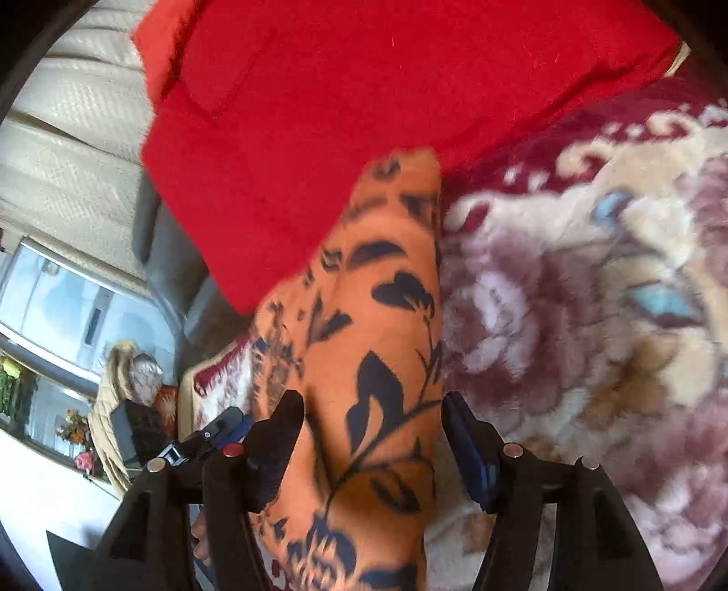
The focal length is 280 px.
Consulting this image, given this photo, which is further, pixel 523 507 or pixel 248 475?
pixel 248 475

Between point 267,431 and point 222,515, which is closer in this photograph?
point 222,515

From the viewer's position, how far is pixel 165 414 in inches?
23.24

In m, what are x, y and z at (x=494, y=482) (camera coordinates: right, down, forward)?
(0.038, 0.053, 0.061)

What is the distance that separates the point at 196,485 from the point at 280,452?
0.105ft

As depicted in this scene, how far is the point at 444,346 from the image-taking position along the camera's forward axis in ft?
0.643

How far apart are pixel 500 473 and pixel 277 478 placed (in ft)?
0.233

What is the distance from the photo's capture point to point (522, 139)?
0.214 metres

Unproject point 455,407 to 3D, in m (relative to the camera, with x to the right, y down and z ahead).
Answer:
(0.035, 0.043, 0.098)

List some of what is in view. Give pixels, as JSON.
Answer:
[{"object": "blanket", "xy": [592, 318]}, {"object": "orange cloth", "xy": [374, 363]}]

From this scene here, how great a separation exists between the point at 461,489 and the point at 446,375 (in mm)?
79

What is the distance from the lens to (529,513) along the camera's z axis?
0.141ft

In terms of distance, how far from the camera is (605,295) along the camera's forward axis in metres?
0.115

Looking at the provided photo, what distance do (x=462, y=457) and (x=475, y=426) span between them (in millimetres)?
12

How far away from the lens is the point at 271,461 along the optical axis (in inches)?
2.91

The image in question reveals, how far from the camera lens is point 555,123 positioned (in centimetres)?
19.1

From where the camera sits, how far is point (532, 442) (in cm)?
11.4
